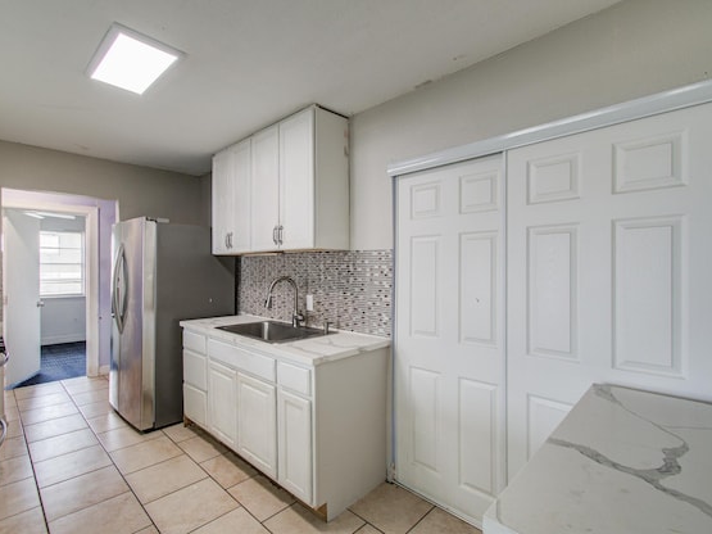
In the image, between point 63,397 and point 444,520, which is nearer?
point 444,520

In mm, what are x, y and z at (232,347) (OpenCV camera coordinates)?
(-826, 536, 2483)

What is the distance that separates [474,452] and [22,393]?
4329 mm

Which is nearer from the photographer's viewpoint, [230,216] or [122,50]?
[122,50]

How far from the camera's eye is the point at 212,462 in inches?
97.5

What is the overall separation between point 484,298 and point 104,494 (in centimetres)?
237

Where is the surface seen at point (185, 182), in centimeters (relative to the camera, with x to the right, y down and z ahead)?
(-193, -95, 417)

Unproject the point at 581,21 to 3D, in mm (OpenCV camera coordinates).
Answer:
(955, -1042, 1624)

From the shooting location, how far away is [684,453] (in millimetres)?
931

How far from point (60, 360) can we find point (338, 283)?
478 centimetres

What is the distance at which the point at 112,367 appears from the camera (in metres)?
3.33

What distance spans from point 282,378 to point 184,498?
88 centimetres

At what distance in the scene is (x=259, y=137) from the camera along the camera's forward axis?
2799 millimetres

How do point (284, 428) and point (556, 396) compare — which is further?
point (284, 428)

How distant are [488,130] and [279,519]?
88.9 inches

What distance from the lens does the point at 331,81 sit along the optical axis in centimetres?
211

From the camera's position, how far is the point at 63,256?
623cm

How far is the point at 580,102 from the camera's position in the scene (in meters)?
1.63

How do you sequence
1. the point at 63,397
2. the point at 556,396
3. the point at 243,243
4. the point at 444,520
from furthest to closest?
the point at 63,397 > the point at 243,243 > the point at 444,520 > the point at 556,396

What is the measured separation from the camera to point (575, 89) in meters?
1.65

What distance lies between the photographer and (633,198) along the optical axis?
1464 millimetres

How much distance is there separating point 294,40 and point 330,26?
7.8 inches

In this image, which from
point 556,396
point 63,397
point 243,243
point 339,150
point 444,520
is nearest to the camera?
point 556,396
